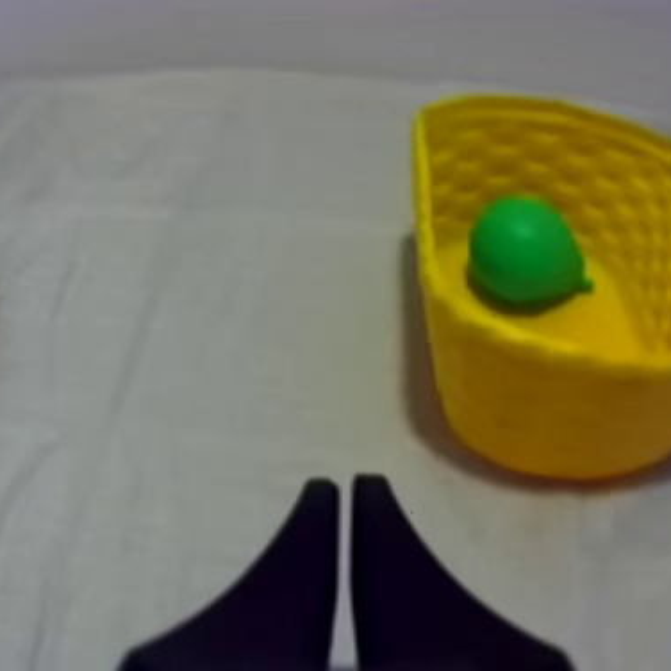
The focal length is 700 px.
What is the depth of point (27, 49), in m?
0.574
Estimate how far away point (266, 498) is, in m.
0.306
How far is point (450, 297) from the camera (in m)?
0.265
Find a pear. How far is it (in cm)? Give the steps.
Pixel: (527, 252)
Edges: (496, 200), (545, 310)
Apparent size = √((545 − 496)² + (310 − 200)²) = 120 px
Physical size ≈ 6.9 cm
Distance = focal length × physical size ÷ apparent size = 700 × 6.9 ÷ 120 = 40.2 cm
